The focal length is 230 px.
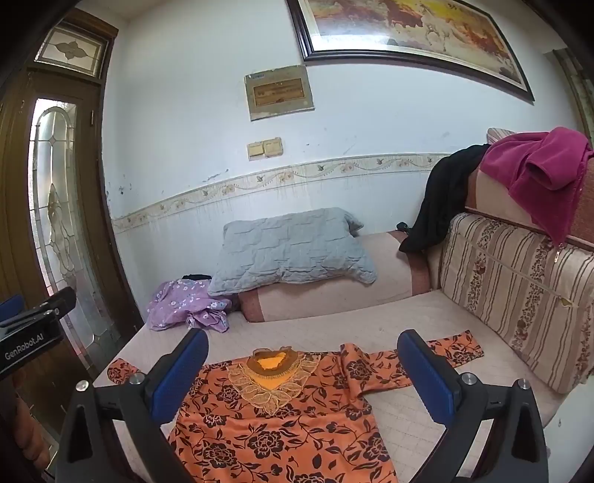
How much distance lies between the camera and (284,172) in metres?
1.05

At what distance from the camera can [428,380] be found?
0.08m

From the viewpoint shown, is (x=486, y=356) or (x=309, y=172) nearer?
(x=486, y=356)

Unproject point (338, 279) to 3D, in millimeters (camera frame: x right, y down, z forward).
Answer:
(143, 66, 860)

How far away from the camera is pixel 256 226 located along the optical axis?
1.01 metres

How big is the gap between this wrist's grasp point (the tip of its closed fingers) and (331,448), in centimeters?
37.9

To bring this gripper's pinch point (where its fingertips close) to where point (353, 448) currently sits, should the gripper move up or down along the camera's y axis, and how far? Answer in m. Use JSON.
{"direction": "down", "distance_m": 0.316}

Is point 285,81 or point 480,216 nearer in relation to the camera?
point 480,216

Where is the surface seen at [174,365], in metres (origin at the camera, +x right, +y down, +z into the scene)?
(-0.055, 0.045, 0.081)

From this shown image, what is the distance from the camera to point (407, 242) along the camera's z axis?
2.782 ft

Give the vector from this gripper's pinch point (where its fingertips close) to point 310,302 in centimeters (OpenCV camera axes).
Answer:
(3.5, 12.2, 75.0)

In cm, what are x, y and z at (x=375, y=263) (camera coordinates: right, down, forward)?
(29.7, 0.6, 87.7)

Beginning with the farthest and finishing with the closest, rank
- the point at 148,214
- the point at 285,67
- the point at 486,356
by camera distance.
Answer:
the point at 148,214
the point at 285,67
the point at 486,356

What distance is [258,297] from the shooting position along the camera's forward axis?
897 mm

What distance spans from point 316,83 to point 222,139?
56.3 cm

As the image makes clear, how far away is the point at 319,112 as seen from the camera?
95.1 centimetres

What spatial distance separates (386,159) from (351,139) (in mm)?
207

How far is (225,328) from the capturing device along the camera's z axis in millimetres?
821

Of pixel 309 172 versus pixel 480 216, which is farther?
pixel 309 172

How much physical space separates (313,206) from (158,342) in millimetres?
944

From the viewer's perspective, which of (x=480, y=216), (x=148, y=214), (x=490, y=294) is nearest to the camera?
(x=490, y=294)

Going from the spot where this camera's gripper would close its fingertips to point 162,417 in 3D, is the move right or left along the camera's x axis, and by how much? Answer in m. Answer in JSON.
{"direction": "left", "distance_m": 0.054}

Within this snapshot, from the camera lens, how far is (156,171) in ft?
3.42

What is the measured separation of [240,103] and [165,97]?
0.52 meters

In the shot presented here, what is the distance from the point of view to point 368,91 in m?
0.90

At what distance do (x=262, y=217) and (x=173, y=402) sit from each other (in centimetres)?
108.6

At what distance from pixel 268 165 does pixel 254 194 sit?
6.32 inches
